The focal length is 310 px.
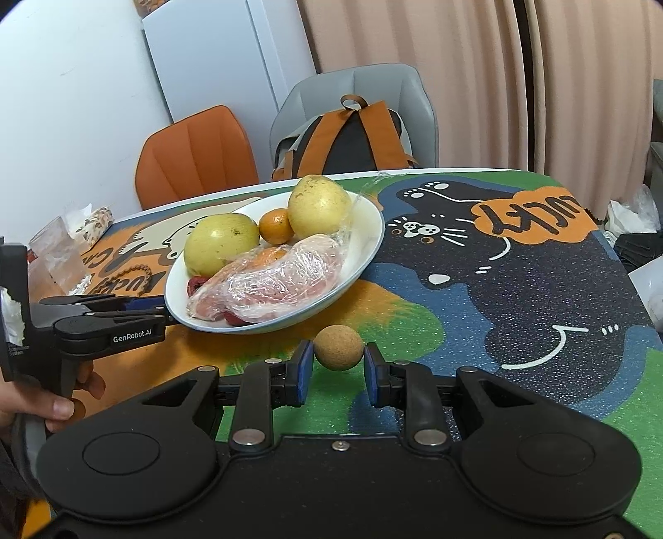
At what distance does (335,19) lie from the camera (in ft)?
3.489

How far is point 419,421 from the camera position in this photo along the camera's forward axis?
64 mm

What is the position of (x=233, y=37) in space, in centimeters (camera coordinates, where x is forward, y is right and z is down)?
(80.9, -37.9, -83.2)

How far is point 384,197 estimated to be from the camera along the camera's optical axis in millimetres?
377

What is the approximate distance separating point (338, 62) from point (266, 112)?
0.528 m

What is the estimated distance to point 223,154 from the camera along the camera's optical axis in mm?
991

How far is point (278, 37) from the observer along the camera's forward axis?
33.55 inches

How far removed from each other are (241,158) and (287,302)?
92.1 centimetres

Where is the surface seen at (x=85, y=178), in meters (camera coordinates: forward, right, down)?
(0.729, -0.846, -0.313)

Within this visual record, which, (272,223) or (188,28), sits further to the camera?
(188,28)

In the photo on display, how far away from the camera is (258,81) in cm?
91.6

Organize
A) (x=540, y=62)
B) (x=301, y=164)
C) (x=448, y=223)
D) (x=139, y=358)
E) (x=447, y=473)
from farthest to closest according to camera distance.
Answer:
(x=540, y=62) → (x=301, y=164) → (x=448, y=223) → (x=139, y=358) → (x=447, y=473)

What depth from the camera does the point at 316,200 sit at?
0.867ft

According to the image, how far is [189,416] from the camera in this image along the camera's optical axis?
6.1 centimetres

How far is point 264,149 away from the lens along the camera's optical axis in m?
1.070

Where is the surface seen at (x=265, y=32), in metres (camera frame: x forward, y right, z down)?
(0.795, -0.253, -0.820)

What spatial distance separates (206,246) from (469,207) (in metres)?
0.274

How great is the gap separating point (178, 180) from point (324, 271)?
3.449ft

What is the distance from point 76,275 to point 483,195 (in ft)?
2.001

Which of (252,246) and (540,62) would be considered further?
(540,62)

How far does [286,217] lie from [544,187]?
32.2cm

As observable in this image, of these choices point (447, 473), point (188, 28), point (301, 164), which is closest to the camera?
point (447, 473)
